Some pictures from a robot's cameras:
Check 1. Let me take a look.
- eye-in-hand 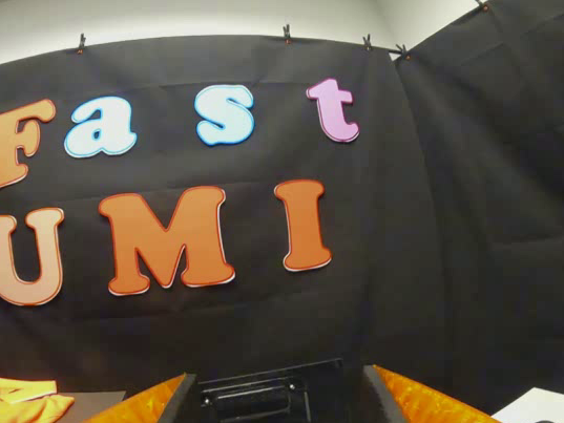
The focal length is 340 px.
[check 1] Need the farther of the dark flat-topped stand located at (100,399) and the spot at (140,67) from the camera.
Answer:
the spot at (140,67)
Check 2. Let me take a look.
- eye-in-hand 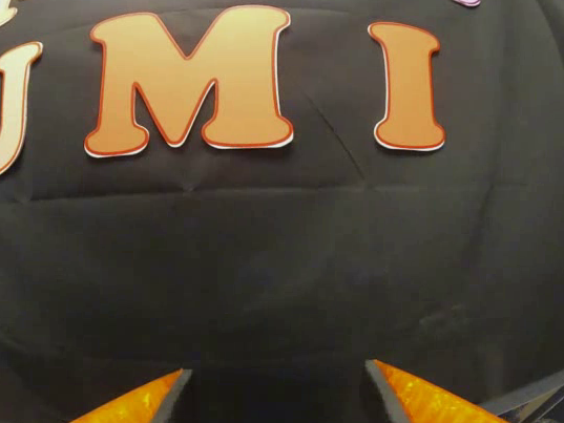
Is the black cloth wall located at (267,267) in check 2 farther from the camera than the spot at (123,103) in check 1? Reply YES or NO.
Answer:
NO
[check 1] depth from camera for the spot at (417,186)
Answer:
1257 mm
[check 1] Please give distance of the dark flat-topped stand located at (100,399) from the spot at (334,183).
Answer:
991 mm
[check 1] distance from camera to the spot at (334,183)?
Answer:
1145 mm
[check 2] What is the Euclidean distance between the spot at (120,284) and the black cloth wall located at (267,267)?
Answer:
282 mm
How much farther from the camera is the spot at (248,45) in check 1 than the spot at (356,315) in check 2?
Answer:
540 mm
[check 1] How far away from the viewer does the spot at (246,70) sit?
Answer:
1145 mm
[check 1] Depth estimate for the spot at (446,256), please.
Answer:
1198 mm
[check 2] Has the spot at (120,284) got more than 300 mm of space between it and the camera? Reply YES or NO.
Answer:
YES
